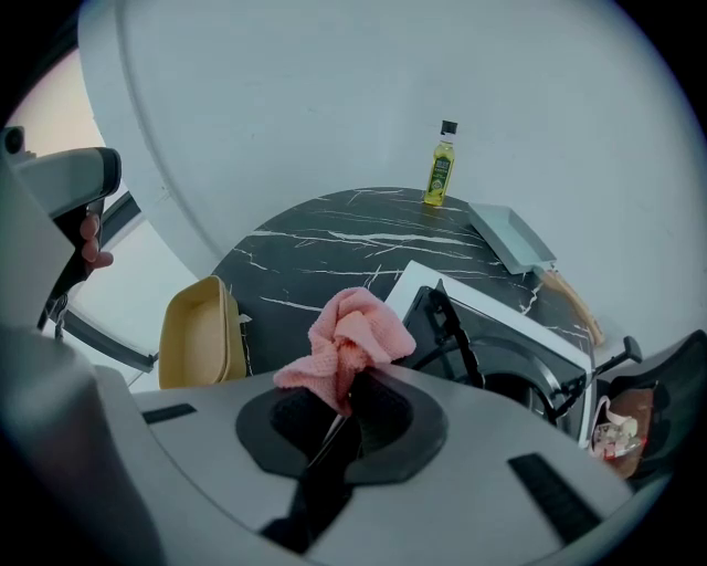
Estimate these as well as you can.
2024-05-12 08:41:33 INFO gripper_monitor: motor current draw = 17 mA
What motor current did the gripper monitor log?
17 mA

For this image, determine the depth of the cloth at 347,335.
9.4 centimeters

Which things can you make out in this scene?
I can see a pink cloth, a bottle of yellow liquid, a yellowish tray, a pale square pan with a wooden handle, a stove-like appliance with a black grate, part of a black pan, and a hand on a device at the left.

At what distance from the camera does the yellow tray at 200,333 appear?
20.0 centimeters

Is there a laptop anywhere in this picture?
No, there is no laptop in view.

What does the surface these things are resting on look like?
It is a dark, rounded tabletop with white marble-like veins.

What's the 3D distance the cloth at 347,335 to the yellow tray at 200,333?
25.9 centimeters

